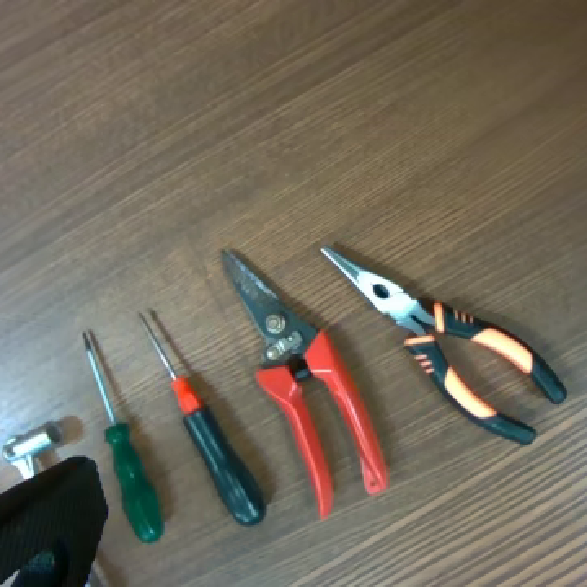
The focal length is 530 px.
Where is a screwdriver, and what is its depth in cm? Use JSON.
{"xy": [141, 503], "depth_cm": 31.5}
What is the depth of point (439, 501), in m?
0.314
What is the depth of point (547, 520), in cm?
30.7
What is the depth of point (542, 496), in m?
0.309
